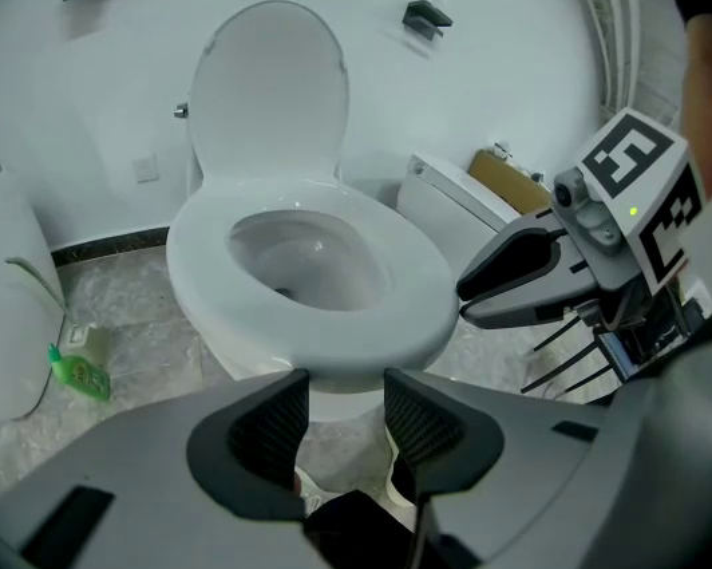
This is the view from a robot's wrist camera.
Input: I want to know how far pixel x=493, y=131 is from the camera. (in cm) A rough figure will do.
Output: 101
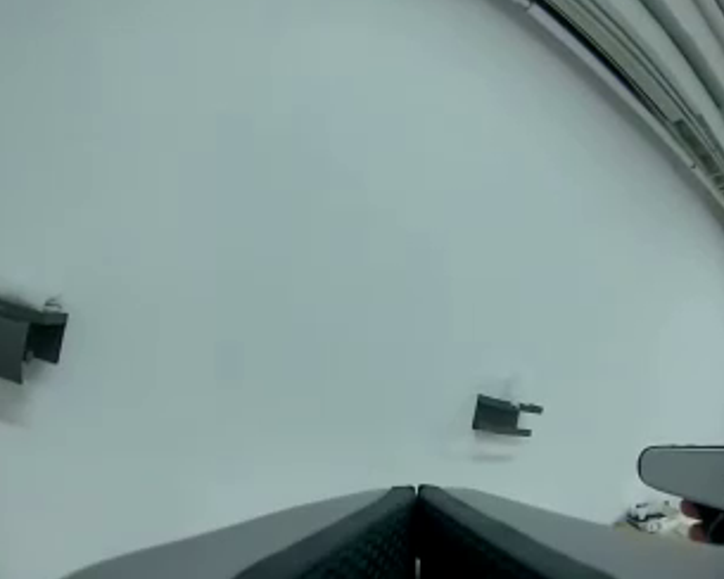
Input: I want to know how far pixel x=145, y=22 is from the camera. (in cm) A rough figure will do.
Output: 68
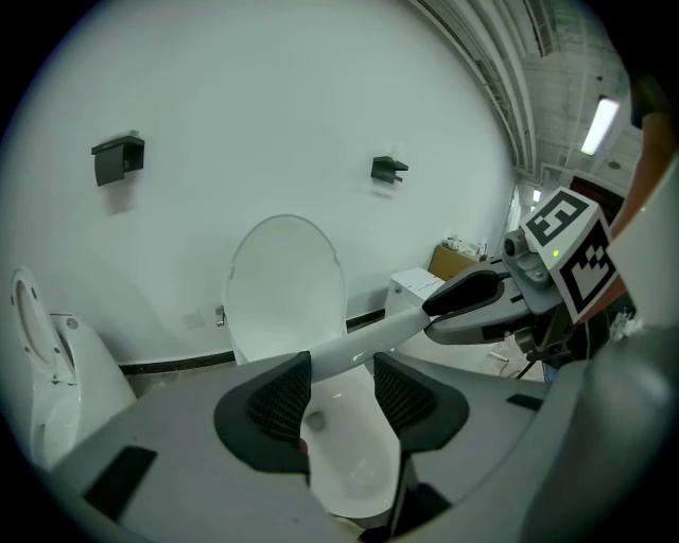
Input: I want to know how far pixel x=382, y=150 is from the camera. (in cm) A rough figure will do.
Output: 69
